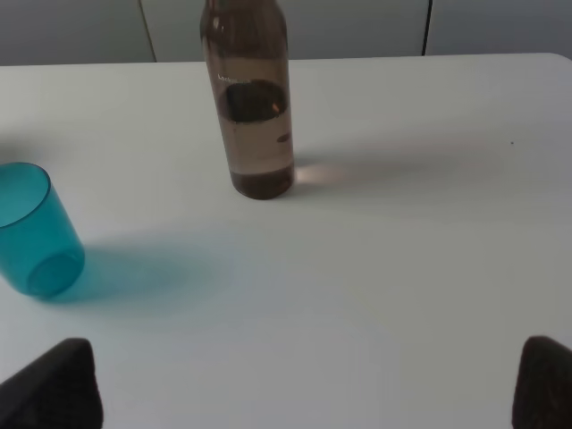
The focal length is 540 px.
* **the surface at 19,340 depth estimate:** 0.36 m
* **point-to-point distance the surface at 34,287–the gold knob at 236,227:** not in frame
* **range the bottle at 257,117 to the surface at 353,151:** 0.13 m
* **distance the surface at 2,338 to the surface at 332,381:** 0.22 m
